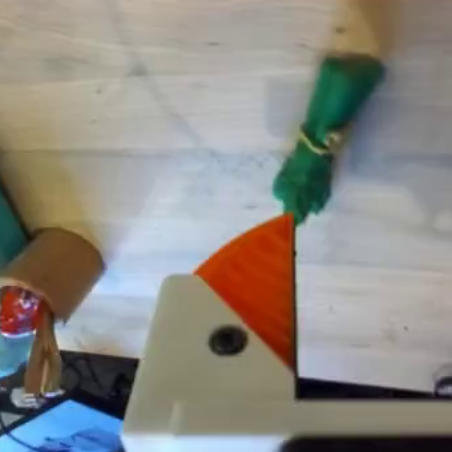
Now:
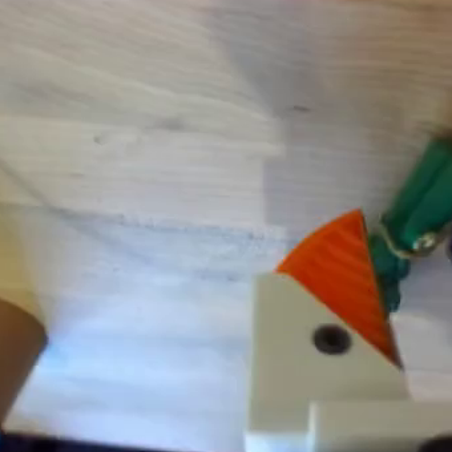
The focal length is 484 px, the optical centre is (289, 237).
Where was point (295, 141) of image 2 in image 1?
[218, 69]
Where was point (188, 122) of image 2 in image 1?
[148, 68]
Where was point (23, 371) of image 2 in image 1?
[84, 280]
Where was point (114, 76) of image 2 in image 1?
[98, 43]
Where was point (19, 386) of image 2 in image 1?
[82, 291]
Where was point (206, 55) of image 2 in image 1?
[146, 16]
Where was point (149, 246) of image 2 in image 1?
[148, 171]
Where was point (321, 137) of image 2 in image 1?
[234, 62]
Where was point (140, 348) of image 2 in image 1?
[163, 263]
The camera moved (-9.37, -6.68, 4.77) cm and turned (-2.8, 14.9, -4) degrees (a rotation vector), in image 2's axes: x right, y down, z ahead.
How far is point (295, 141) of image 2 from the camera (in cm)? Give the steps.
In image 1: (218, 69)
Lens distortion: small
Without the rotation = (218, 69) rotated by (2.8, -14.9, 4) degrees = (93, 19)
Parallax in x = 93 - 295 = -202 px
Pixels from centre = 93 - 289 = -196 px
Depth = (focal length · move right - pixels from centre · move ahead) / parallax = (484 · (-9.37) - (-196) · 4.77) / (-202) = (-4535.08 - (-934.92)) / (-202) = -3600.16 / (-202) = 17.8 cm
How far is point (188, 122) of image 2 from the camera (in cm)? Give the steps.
In image 1: (148, 68)
Lens distortion: small
Without the rotation = (148, 68) rotated by (2.8, -14.9, 4) degrees = (7, 3)
Parallax in x = 7 - 188 = -181 px
Pixels from centre = 7 - 289 = -282 px
Depth = (focal length · move right - pixels from centre · move ahead) / parallax = (484 · (-9.37) - (-282) · 4.77) / (-181) = (-4535.08 - (-1345.14)) / (-181) = -3189.94 / (-181) = 17.6 cm
